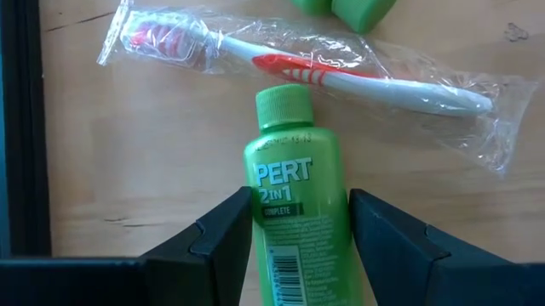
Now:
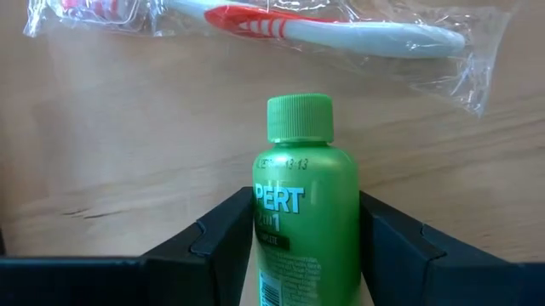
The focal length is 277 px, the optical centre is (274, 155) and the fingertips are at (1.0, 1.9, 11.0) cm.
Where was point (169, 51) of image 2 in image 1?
[216, 87]
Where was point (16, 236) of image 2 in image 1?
[62, 236]
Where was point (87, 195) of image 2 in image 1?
[128, 205]
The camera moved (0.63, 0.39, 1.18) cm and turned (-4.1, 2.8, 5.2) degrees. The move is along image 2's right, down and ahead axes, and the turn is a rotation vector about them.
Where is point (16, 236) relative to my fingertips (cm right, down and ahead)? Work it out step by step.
Same point in image 1: (62, 236)
Lens distortion: small
With the camera's turn undone = (62, 236) rotated by (4.1, -2.8, -5.2) degrees = (52, 237)
Disparity in x = 52 - 16 = 36 px
Pixels from centre = 52 - 274 = -222 px
Depth = (focal length × move right - pixels from centre × move ahead) / disparity = (277 × 0.63 - (-222) × 1.18) / 36 = (174.51 - (-261.96)) / 36 = 436.47 / 36 = 12.1 cm
Right of the camera = (x - centre x) × depth / focal length = (16 - 274) × 12.1 / 277 = -11.3 cm
Down from the camera = (y - centre y) × depth / focal length = (236 - 155) × 12.1 / 277 = 3.5 cm
Offset = (right, down, depth) - fingertips = (-11.3, 3.5, 12.1) - (1.0, 1.9, 11.0) = (-12.3, 1.6, 1.1) cm
If I closed now, would that point be between the fingertips? no
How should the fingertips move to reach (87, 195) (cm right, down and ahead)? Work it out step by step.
Same point in image 1: (128, 205)
Lens distortion: small
With the camera's turn undone = (128, 205) rotated by (4.1, -2.8, -5.2) degrees = (117, 200)
Disparity in x = 117 - 87 = 30 px
Pixels from centre = 117 - 274 = -157 px
Depth = (focal length × move right - pixels from centre × move ahead) / disparity = (277 × 0.63 - (-157) × 1.18) / 30 = (174.51 - (-185.26)) / 30 = 359.77 / 30 = 12.0 cm
Right of the camera = (x - centre x) × depth / focal length = (87 - 274) × 12.0 / 277 = -8.1 cm
Down from the camera = (y - centre y) × depth / focal length = (195 - 155) × 12.0 / 277 = 1.7 cm
Offset = (right, down, depth) - fingertips = (-8.1, 1.7, 12.0) - (1.0, 1.9, 11.0) = (-9.1, -0.2, 1.0) cm
If I closed now, would that point be between the fingertips? no
